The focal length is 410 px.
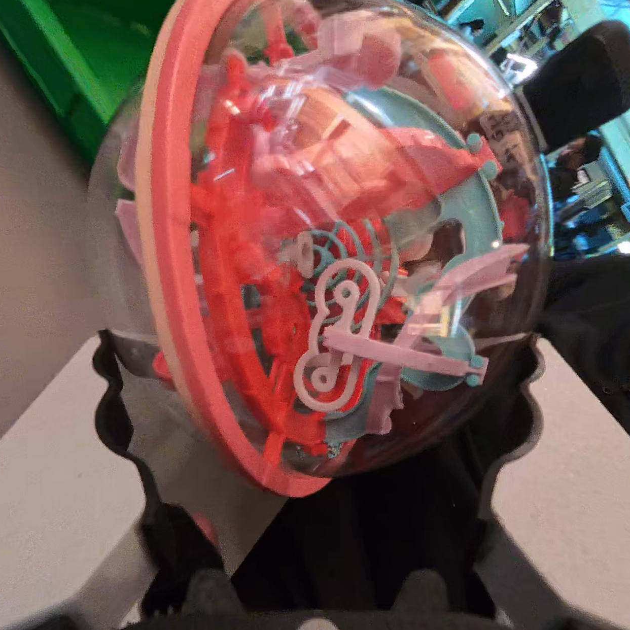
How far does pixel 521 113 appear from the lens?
0.129 m

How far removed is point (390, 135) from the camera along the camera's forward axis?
0.366 ft

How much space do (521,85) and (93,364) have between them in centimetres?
27.5

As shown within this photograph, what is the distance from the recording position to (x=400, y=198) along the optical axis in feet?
0.359

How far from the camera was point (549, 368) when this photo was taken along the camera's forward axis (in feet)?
0.338

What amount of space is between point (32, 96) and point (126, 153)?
0.226 m

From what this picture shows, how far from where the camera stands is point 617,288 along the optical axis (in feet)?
1.285

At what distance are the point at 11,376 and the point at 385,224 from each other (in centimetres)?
17.9

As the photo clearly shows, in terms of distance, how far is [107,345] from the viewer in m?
0.116

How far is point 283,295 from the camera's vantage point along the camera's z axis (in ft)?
0.333

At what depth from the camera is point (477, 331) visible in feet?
0.375

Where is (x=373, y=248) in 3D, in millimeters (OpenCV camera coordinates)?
(15, -16, 106)

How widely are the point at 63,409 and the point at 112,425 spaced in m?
0.011

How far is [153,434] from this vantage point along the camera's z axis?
216 millimetres

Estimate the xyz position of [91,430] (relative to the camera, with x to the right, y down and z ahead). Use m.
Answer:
(-0.047, 0.025, 0.084)

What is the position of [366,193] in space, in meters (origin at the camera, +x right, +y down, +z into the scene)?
(0.013, -0.030, 0.107)
